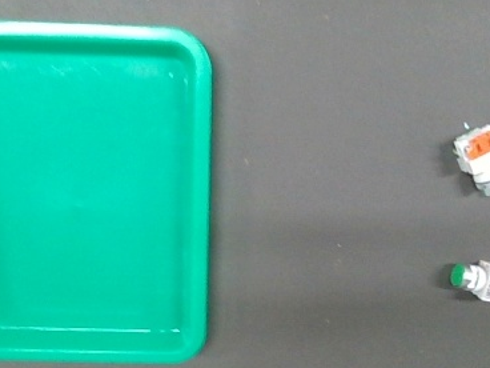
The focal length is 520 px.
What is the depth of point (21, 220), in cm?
52.8
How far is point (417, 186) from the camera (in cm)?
52.9
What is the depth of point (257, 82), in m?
0.493
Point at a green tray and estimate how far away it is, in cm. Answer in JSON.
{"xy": [67, 132], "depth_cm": 50.3}
